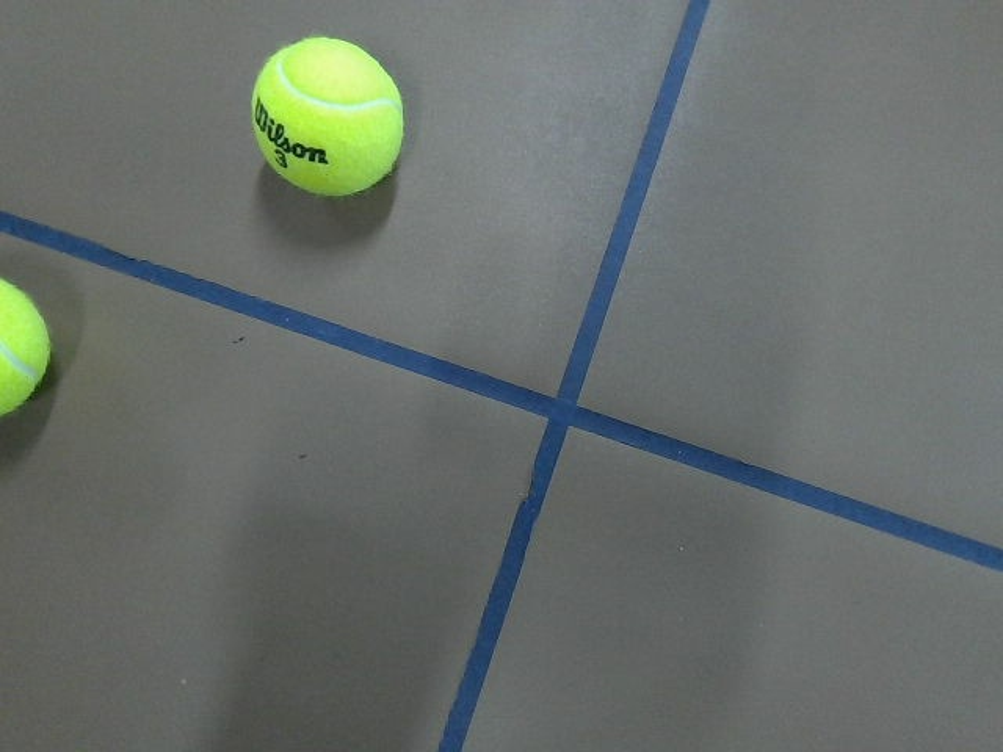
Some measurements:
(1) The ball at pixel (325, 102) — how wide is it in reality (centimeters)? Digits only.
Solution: 6.5
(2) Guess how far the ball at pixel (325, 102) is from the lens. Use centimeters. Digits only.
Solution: 30.3
